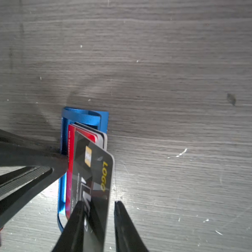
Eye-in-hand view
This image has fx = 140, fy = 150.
The estimated distance from the red card at <70, 174> to the spot at pixel <51, 105> is 2.7 inches.
Of the black card at <94, 174> and the red card at <70, 174>, the one farther from the camera is the red card.
As the crow flies, the black card at <94, 174> to the spot at pixel <50, 111> is 3.4 inches.
Ranking the spot at pixel <48, 179> and the spot at pixel <69, 243> by depth, the farther comes out as the spot at pixel <48, 179>.
Of the spot at pixel <33, 98> and the spot at pixel <173, 228>, the camera is closer to the spot at pixel <33, 98>.
